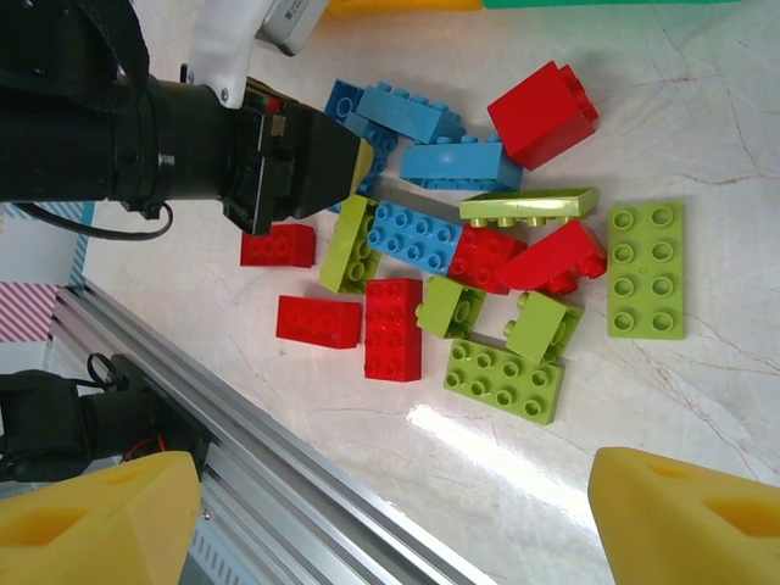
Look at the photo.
Query: At what distance from the camera does the lime green brick located at <646, 299> appear?
Result: approximately 22.1 cm
Query: What's the grasp width for the blue brick located at <405, 234>?
Result: approximately 3.1 cm
Query: Tell which is farther away: the blue brick located at <405, 234> or the red lego located at <542, 116>.
Result: the blue brick
Query: Sanity check: how long is the lime green brick located at <646, 299> really?
Result: approximately 6.3 cm
